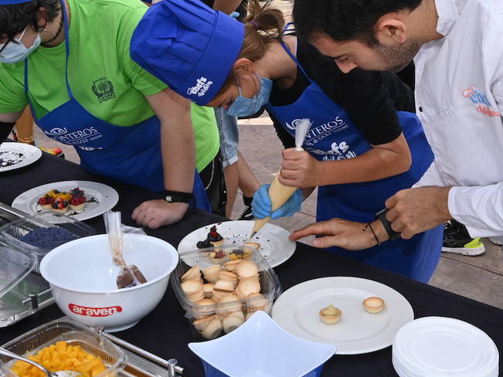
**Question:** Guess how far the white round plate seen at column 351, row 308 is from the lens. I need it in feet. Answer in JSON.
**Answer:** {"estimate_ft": 5.4}

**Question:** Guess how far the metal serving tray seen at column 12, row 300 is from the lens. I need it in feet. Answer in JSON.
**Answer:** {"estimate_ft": 5.5}

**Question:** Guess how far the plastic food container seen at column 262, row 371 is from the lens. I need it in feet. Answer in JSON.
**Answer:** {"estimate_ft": 4.7}

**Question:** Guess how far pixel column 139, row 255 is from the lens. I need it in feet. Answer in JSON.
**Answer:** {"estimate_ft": 5.8}

